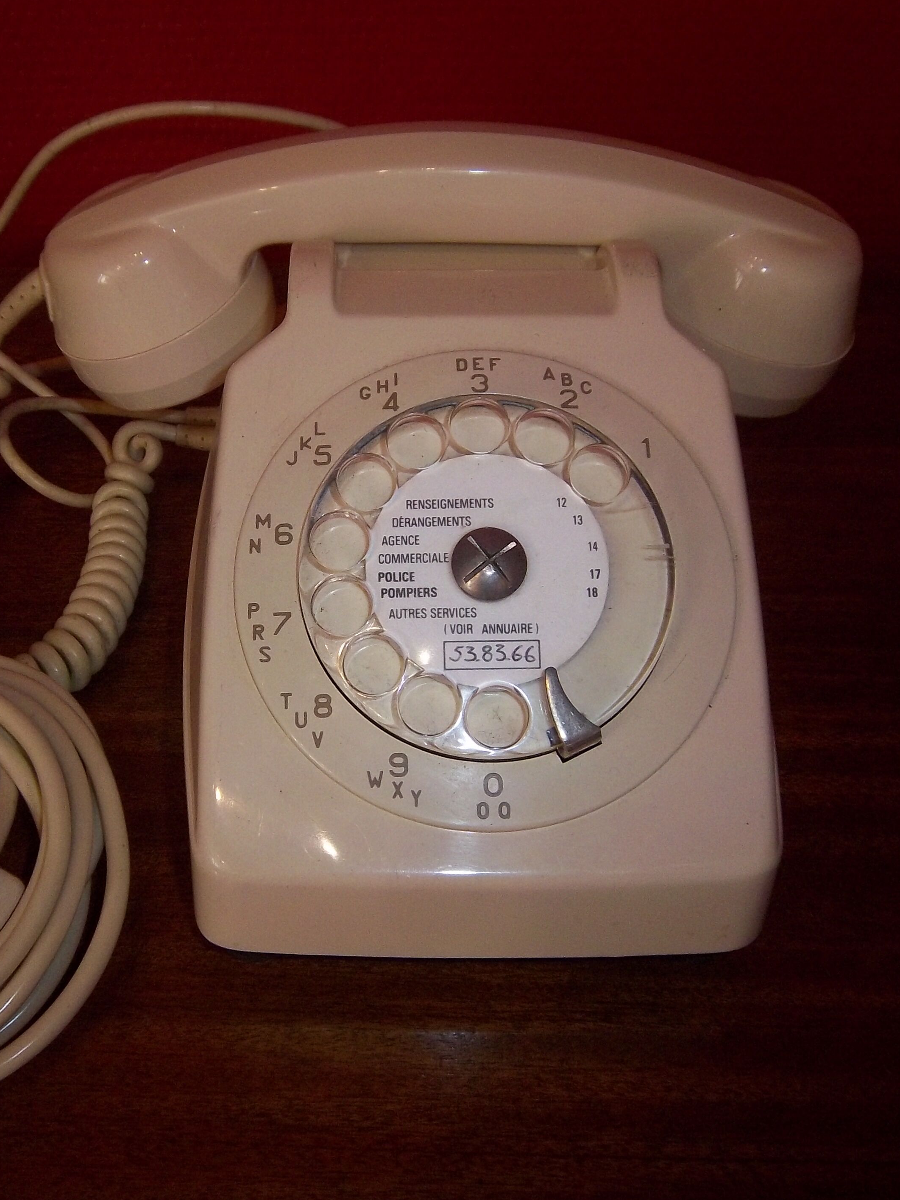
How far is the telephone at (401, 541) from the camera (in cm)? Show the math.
Edges: (448, 127), (448, 954)
Actual size across the view ≈ 21.1 cm
Size in pixels = 954 − 127 = 827 px
Focal length ≈ 1370 px
Depth = focal length × actual size / size in pixels = 1370 × 21.1 / 827 = 35.0 cm
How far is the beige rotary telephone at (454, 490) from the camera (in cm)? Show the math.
Edges: (448, 123), (448, 955)
Actual size across the view ≈ 21.3 cm
Size in pixels = 955 − 123 = 832 px
Depth = focal length × actual size / size in pixels = 1370 × 21.3 / 832 = 35.1 cm
